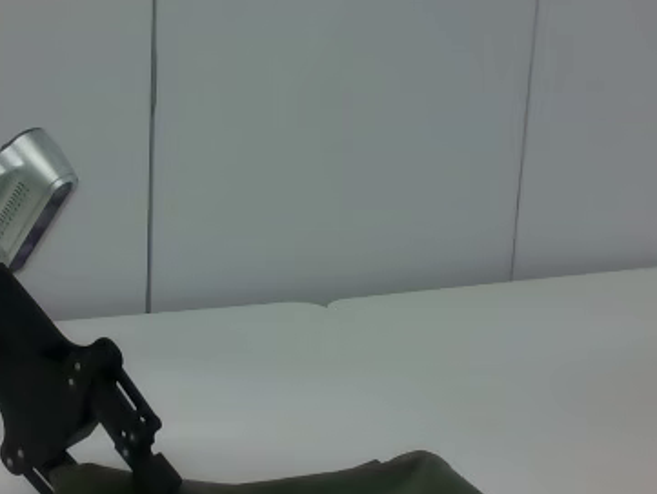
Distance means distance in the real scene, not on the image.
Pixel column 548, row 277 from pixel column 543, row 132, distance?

approximately 15.9 centimeters

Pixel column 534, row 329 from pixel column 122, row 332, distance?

approximately 36.0 centimeters

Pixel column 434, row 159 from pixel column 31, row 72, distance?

approximately 40.1 centimeters

